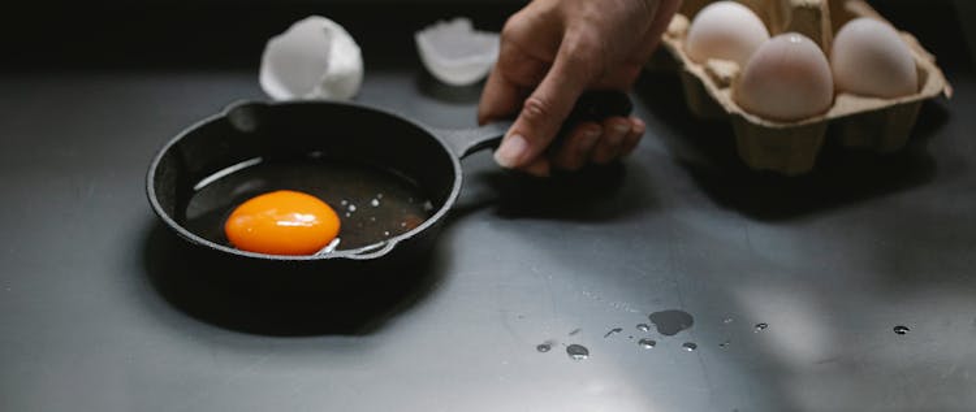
**Report the longest visible dimension of the pan rim.
1) 14.1 centimetres 2) 20.5 centimetres 3) 9.8 centimetres**
1) 14.1 centimetres

**For real, which is bigger: the pan handle or the black skillet?
1) the black skillet 2) the pan handle**
1) the black skillet

**Grasp planning: width of the pan handle?
1) 5.3 centimetres 2) 2.6 centimetres**
2) 2.6 centimetres

**How far should the jaws open to grab the broken eggshell at (311, 63)?
1) 4.4 centimetres 2) 2.2 centimetres**
1) 4.4 centimetres

**Is the black skillet or the pan rim the nearer one?
1) the pan rim 2) the black skillet**
1) the pan rim

